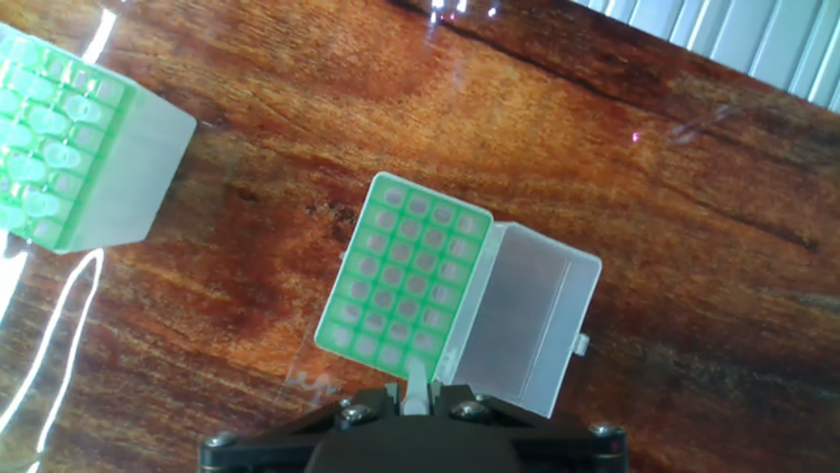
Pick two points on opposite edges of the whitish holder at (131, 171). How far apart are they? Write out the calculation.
True size ≈ 12.3 cm
Opposite edges: (25, 238), (101, 67)
Size in the image = √((101 − 25)² + (238 − 67)²) = 187 px
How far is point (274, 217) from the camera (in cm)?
52.7
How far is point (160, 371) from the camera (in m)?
0.526
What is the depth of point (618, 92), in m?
0.532
